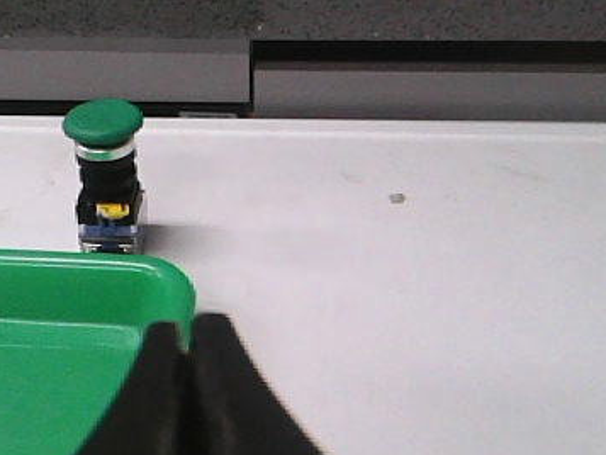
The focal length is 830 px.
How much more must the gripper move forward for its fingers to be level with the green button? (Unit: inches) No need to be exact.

11 in

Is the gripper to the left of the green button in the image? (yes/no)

no

